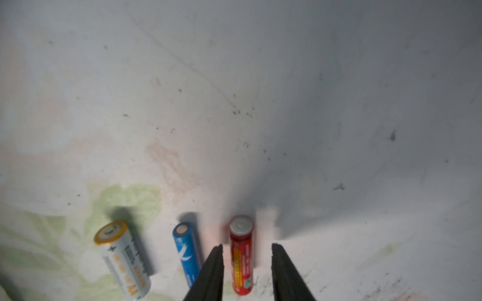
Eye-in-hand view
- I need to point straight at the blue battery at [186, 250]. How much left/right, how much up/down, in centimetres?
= left 3.1 / up 0.4
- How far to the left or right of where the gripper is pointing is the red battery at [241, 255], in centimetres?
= left 0.1
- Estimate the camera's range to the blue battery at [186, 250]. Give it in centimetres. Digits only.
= 9.1
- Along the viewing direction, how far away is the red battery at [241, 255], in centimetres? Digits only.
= 9.0
